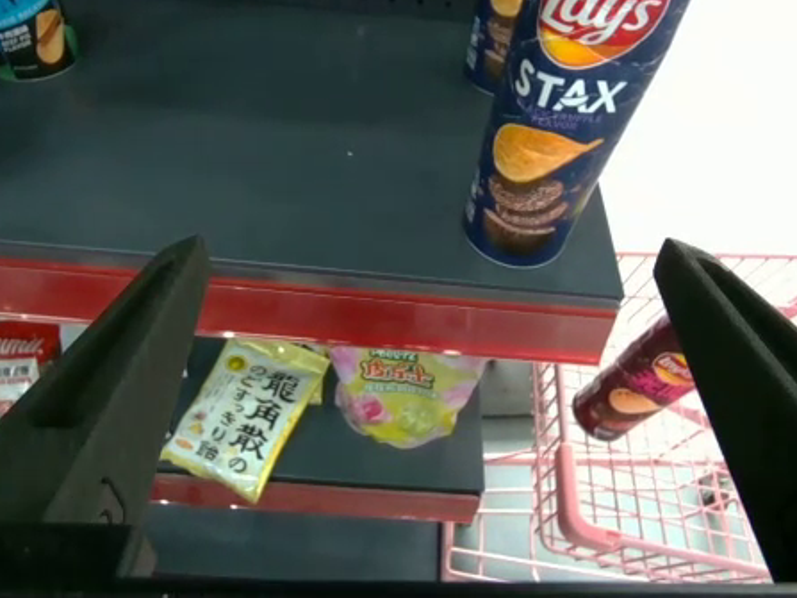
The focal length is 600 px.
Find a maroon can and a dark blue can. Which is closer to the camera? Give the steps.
Maroon can: at (646, 381), depth: about 53.7 cm
Dark blue can: at (607, 0), depth: about 21.8 cm
Compare the depths: 21.8 < 53.7
Answer: dark blue can
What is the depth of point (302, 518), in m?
1.016
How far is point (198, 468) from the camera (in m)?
0.657
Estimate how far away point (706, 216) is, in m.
1.666
